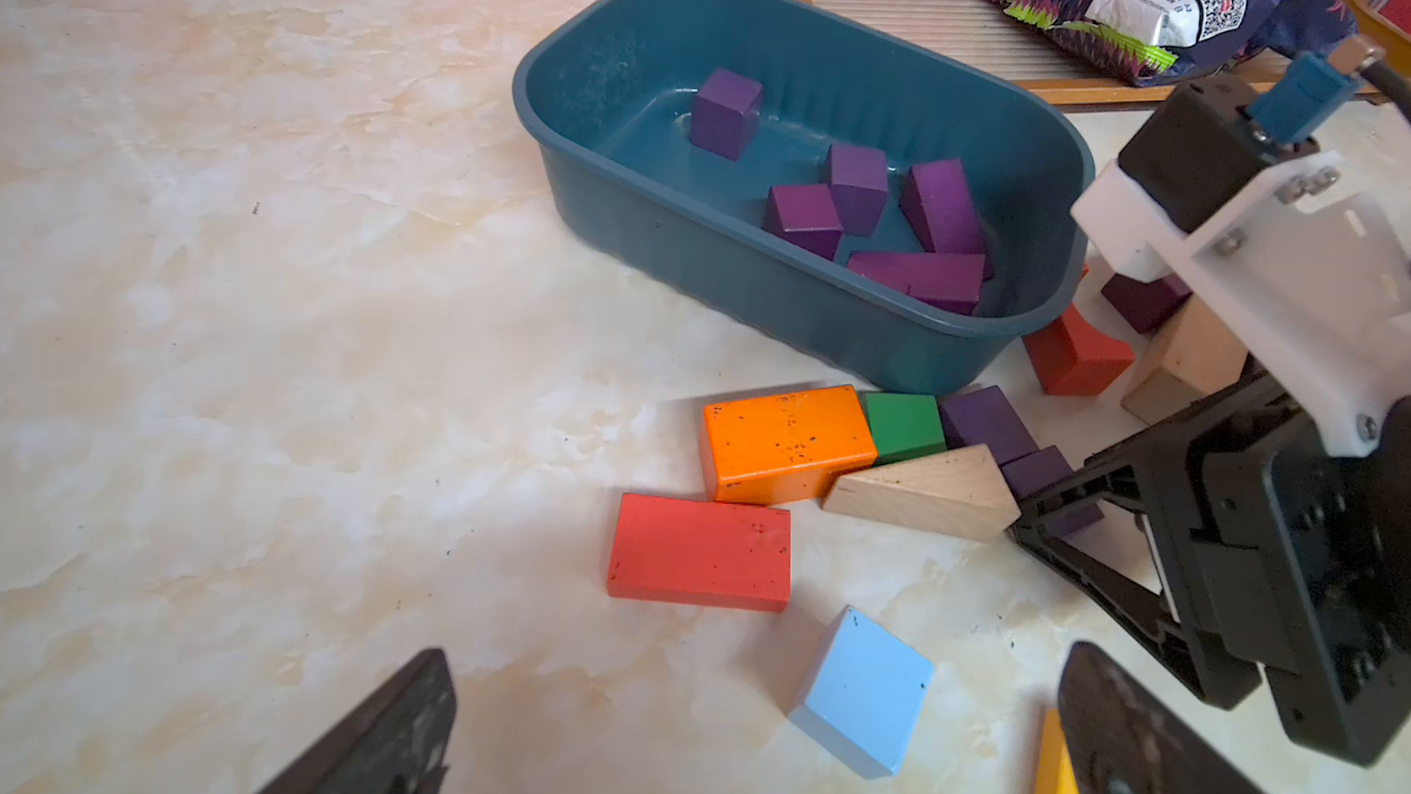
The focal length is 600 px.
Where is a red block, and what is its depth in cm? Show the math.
Pixel: (691, 551)
Opposite edges: (614, 544), (790, 561)
Span in pixels = √((790 − 614)² + (561 − 544)²) = 177 px
Real span ≈ 5.8 cm
Distance from the camera = focal length × real span ÷ span in pixels = 600 × 5.8 ÷ 177 = 19.7 cm
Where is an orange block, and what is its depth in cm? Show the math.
Pixel: (780, 446)
Opposite edges: (701, 459), (870, 435)
Span in pixels = √((870 − 701)² + (459 − 435)²) = 171 px
Real span ≈ 6.1 cm
Distance from the camera = focal length × real span ÷ span in pixels = 600 × 6.1 ÷ 171 = 21.4 cm
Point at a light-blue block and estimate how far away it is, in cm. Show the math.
Pixel: (863, 695)
Opposite edges: (814, 672), (916, 719)
Span in pixels = √((916 − 814)² + (719 − 672)²) = 112 px
Real span ≈ 3.1 cm
Distance from the camera = focal length × real span ÷ span in pixels = 600 × 3.1 ÷ 112 = 16.6 cm
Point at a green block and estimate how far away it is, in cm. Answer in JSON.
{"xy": [905, 424], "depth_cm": 23.6}
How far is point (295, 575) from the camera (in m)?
0.193
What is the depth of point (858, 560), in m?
0.219
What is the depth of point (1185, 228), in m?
0.147
